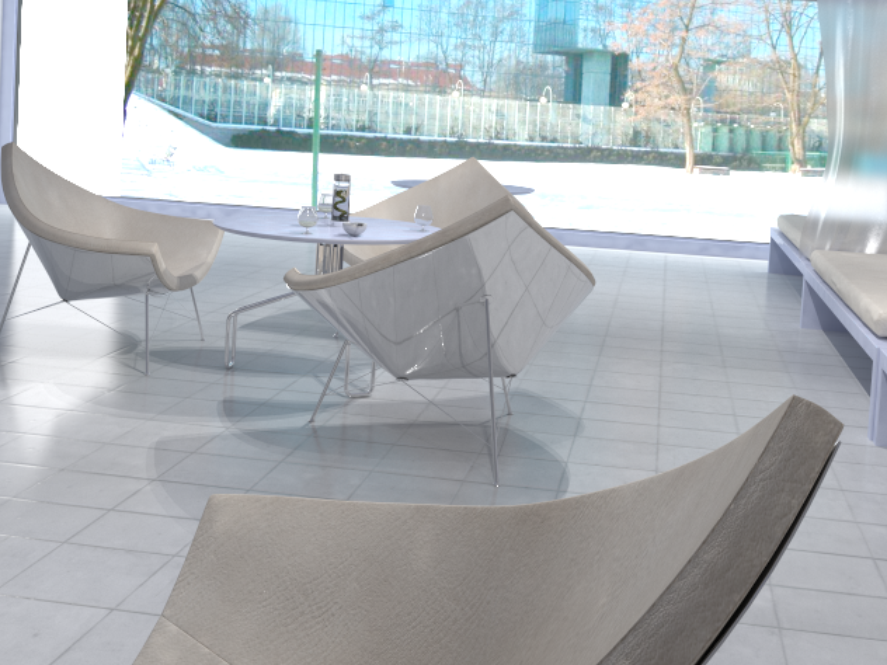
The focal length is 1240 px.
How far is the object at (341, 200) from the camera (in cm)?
443.7
